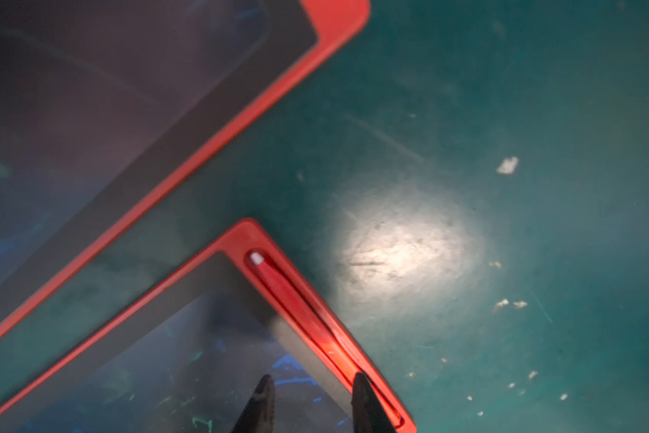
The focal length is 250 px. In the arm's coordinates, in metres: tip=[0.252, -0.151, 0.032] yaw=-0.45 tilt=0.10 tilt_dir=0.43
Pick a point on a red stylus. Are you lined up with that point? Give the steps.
Red stylus: at (296, 302)
Spot straight below the gripper: (311, 343)
Gap right in the picture: about -0.006 m
Gap up in the picture: about 0.020 m
Picture right, in the arm's axes = (cos(yaw), sin(yaw)) = (cos(-0.45), sin(-0.45)) = (0.900, -0.435)
Picture up, in the arm's axes = (-sin(yaw), cos(yaw)) = (0.435, 0.900)
Move = gap right * picture right + gap up * picture up = -0.006 * (0.900, -0.435) + 0.020 * (0.435, 0.900) = (0.003, 0.021) m
Goal = tip + move = (0.252, -0.151) + (0.003, 0.021) = (0.255, -0.130) m
Distance to move = sqrt(0.003^2 + 0.021^2) = 0.021 m
Lined up (within 0.02 m)? 0.021 >= 0.02, so no
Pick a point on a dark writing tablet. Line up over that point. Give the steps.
Dark writing tablet: at (142, 374)
Spot straight below the gripper: (311, 343)
Gap right in the picture: about -0.074 m
Gap up in the picture: about -0.012 m
Picture right, in the arm's axes = (cos(yaw), sin(yaw)) = (cos(-0.45), sin(-0.45)) = (0.900, -0.435)
Picture up, in the arm's axes = (-sin(yaw), cos(yaw)) = (0.435, 0.900)
Move = gap right * picture right + gap up * picture up = -0.074 * (0.900, -0.435) + (-0.012) * (0.435, 0.900) = (-0.072, 0.021) m
Goal = tip + move = (0.252, -0.151) + (-0.072, 0.021) = (0.180, -0.130) m
Distance to move = sqrt((-0.072)^2 + 0.021^2) = 0.075 m
Lined up to begin with (within 0.02 m)? 0.075 >= 0.02, so no
